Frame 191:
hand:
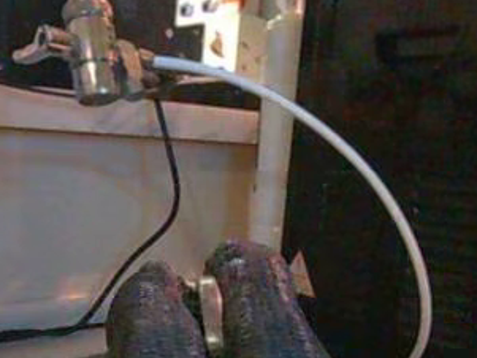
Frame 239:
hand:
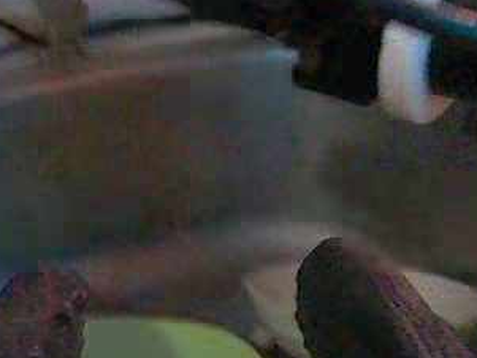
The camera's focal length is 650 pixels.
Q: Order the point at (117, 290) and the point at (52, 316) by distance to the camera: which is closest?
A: That's the point at (52, 316).
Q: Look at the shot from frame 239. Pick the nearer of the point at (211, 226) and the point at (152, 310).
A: It looks like the point at (152, 310) is nearer.
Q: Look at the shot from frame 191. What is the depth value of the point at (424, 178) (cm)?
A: The camera is 53.1 centimetres from the point at (424, 178).
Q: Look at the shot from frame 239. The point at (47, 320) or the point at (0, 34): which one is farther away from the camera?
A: The point at (0, 34), by depth.
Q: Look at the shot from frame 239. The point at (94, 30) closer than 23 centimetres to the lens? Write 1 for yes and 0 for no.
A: 0
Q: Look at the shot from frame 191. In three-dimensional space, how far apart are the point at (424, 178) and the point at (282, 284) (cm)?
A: About 46.4 centimetres.
